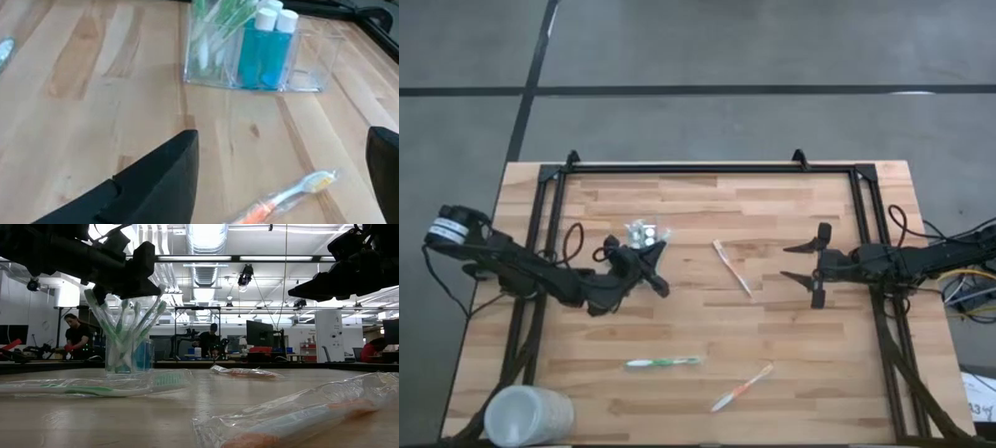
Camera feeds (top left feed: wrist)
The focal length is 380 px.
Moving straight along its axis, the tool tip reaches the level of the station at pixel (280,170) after 0.199 m.
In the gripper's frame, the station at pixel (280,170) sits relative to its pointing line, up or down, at 0.138 m down.
